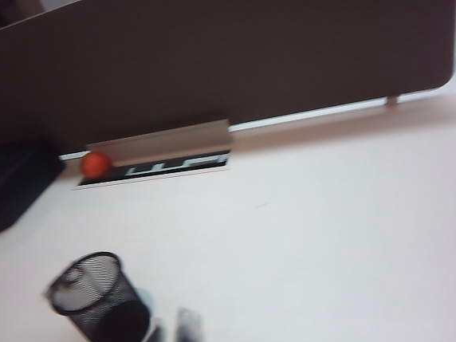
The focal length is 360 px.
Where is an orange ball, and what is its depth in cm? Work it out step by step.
Pixel: (95, 164)
Edge pixels: (80, 165), (112, 165)
Size in the image = 112 - 80 = 32 px
Real size ≈ 7.2 cm
Distance = focal length · real size / size in the image = 360 · 7.2 / 32 = 81.0 cm
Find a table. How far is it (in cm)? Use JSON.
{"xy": [320, 240], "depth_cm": 49.2}
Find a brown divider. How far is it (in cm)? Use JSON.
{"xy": [210, 64], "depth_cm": 72.2}
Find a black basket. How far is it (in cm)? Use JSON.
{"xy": [98, 304], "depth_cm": 39.8}
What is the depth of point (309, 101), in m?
0.73
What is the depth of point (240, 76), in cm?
72.4
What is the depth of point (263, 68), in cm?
70.4
